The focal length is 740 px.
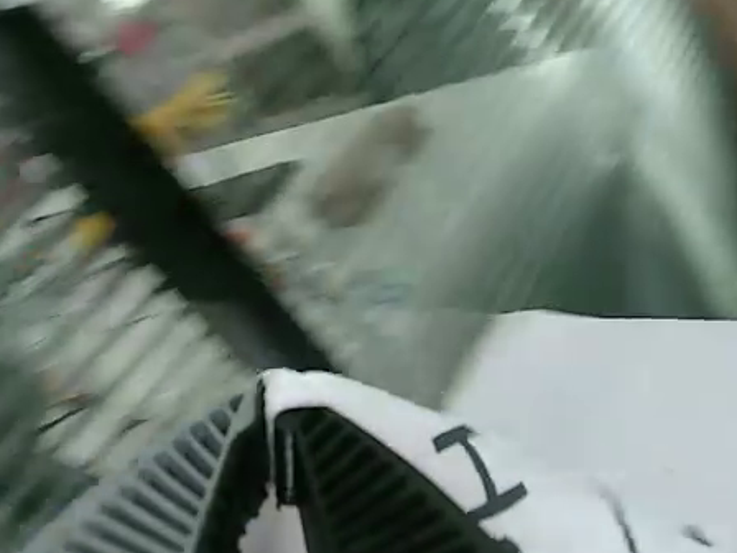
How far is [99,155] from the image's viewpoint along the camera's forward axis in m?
0.43

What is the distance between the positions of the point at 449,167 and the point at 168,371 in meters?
0.32

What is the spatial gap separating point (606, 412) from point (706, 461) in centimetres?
7.6

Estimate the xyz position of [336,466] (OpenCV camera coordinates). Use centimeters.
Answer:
(-0.5, 2.7, 10.8)

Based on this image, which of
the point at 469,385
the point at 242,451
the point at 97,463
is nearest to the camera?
the point at 242,451

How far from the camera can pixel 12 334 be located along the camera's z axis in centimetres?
42.6

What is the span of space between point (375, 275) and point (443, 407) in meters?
0.12

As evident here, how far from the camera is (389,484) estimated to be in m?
0.10

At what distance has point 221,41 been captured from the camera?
520 millimetres

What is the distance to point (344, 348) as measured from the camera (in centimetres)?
56.9

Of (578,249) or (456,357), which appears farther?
(578,249)

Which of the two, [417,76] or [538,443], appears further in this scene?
[417,76]

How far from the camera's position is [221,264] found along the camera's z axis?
482 mm

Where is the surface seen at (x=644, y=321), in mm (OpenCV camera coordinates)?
(205, 34, 575)

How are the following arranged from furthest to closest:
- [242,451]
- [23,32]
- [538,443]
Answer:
[538,443]
[23,32]
[242,451]

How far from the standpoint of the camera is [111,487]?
96mm

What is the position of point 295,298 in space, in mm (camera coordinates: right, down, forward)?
(-53, 16, 536)

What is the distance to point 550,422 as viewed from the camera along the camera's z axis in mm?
549

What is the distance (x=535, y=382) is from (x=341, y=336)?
153mm

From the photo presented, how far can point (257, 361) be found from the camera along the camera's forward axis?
19.87 inches

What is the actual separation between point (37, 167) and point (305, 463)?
369 mm

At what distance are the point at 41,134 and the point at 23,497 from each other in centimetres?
21.7

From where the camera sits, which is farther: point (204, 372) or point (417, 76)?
point (417, 76)
